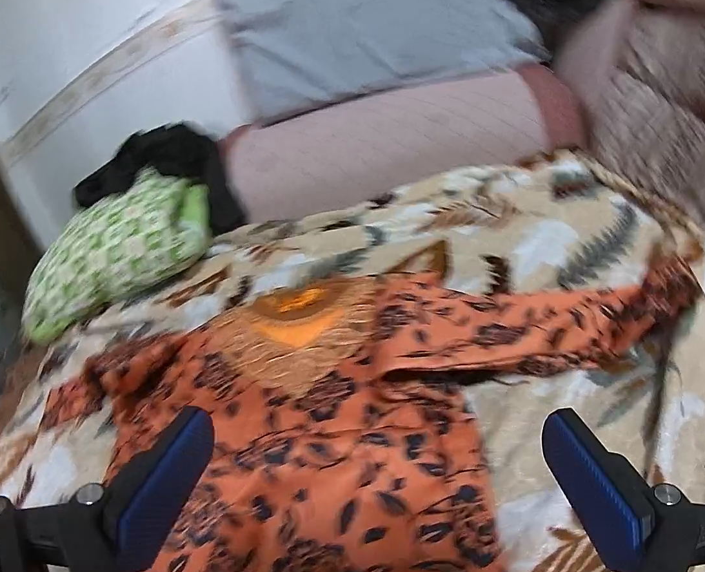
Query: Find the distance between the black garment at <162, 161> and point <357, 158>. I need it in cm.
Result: Close to 43 centimetres.
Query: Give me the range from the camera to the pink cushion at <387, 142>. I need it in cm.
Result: It's 71 centimetres away.
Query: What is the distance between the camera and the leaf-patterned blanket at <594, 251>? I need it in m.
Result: Somewhere near 0.45 metres.
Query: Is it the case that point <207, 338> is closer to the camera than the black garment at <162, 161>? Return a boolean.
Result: True
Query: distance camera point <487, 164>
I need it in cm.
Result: About 68 centimetres from the camera.
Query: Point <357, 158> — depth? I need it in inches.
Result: Its depth is about 28 inches.
